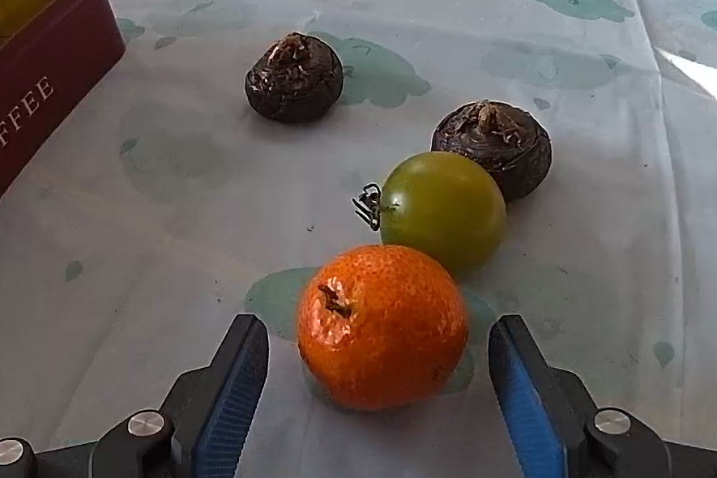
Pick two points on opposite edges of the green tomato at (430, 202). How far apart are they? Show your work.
Real span ≈ 3.4 cm
Opposite edges: (385, 181), (501, 237)
Apparent span = sqrt((501 - 385)^2 + (237 - 181)^2) = 129 px
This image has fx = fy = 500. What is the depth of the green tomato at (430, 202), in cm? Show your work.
Distance from the camera = focal length * real span / apparent span = 500 * 3.4 / 129 = 13.2 cm
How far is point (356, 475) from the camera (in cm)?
11.0
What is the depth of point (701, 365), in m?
0.120
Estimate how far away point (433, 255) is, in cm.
12.5
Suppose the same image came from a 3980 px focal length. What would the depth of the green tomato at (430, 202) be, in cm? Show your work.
Distance from the camera = focal length * real span / apparent span = 3980 * 3.4 / 129 = 104.9 cm
